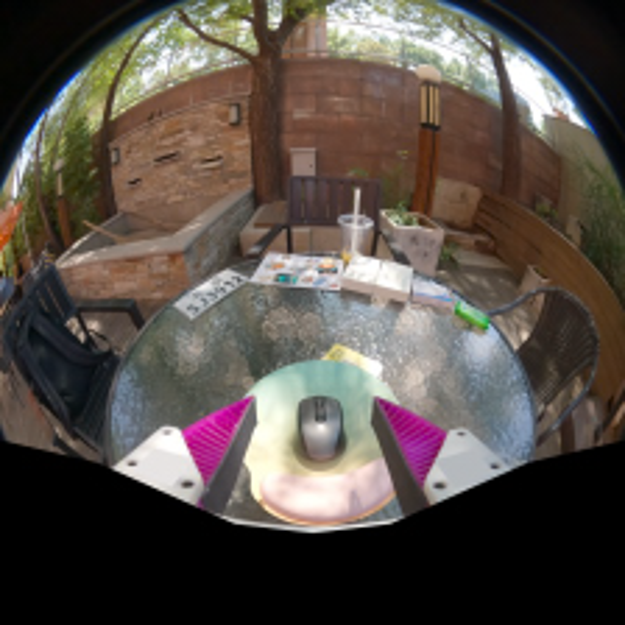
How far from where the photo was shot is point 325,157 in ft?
9.21

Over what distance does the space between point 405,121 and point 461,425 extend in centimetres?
359.2

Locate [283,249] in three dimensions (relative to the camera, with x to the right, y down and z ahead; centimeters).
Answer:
(-27.3, -56.8, 218.4)

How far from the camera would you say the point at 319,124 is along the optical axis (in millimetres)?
2501

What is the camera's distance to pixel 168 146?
2.37 meters

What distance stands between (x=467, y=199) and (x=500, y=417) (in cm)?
366.2

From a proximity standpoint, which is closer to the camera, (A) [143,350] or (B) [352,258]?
(A) [143,350]

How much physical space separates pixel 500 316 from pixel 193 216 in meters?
3.94

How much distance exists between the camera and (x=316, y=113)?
239.2 centimetres

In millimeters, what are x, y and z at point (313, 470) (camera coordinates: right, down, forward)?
(1, 186, 243)

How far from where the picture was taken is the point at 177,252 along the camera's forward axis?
1461mm

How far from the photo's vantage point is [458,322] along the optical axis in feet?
1.49

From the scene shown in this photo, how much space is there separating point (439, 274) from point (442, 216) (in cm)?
154.6

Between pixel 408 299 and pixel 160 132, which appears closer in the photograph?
pixel 408 299

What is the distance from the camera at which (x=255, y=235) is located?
212.7 cm

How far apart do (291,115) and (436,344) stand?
3.36 metres

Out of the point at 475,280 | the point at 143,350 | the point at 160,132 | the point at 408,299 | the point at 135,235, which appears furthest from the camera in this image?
the point at 135,235

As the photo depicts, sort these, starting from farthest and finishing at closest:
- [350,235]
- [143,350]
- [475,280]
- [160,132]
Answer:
1. [160,132]
2. [475,280]
3. [350,235]
4. [143,350]

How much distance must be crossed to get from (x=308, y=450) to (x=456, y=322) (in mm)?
396

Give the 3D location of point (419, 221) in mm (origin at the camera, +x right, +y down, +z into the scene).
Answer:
(921, -775, 1863)

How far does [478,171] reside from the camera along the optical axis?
8.403 ft

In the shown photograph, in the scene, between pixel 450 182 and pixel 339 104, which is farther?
pixel 450 182

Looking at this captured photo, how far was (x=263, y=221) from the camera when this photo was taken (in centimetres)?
226.7
